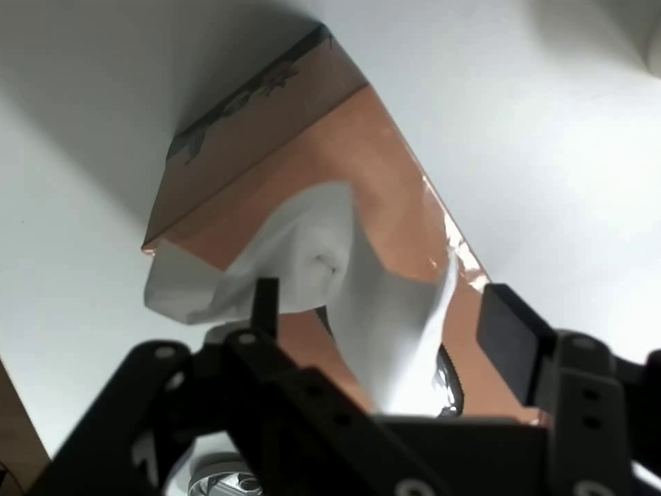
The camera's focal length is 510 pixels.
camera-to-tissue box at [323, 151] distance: 7.5 inches
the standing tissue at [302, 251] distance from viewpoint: 6.5 inches
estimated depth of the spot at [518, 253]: 15.7 inches
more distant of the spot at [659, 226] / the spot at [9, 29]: the spot at [659, 226]
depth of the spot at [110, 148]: 12.0 inches
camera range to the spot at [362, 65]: 11.8 inches
